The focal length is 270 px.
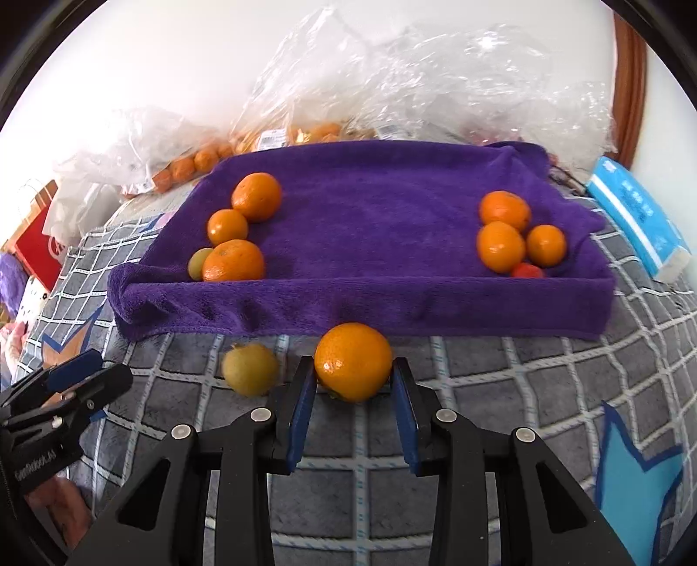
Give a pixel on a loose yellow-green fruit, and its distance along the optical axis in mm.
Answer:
(251, 369), 112 mm

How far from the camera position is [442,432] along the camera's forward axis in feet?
0.231

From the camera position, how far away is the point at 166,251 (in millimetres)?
162

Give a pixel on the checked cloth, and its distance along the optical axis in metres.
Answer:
[479, 392], 0.116 metres

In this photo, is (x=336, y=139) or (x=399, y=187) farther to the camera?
(x=336, y=139)

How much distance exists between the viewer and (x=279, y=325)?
13.6cm

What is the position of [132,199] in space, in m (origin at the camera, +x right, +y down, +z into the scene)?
(-0.387, -0.171, 0.328)

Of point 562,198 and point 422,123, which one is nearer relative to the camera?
point 562,198

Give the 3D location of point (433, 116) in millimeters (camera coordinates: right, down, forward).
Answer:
(93, -210, 251)

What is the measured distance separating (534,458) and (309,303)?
0.357 feet

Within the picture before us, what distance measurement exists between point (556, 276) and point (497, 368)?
3.56 inches

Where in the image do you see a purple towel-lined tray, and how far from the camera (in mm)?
[392, 305], 124 mm

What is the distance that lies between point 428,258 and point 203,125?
1.534 feet

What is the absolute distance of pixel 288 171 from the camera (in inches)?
10.01

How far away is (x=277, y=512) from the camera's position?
0.274 ft

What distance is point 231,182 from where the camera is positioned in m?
0.236

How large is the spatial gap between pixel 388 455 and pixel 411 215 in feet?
0.559

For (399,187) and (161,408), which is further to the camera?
(399,187)

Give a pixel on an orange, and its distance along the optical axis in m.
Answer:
(353, 366), 0.102 m

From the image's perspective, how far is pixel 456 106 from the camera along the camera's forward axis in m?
0.233

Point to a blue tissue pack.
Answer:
(636, 227)

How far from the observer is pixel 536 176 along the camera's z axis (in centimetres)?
19.2
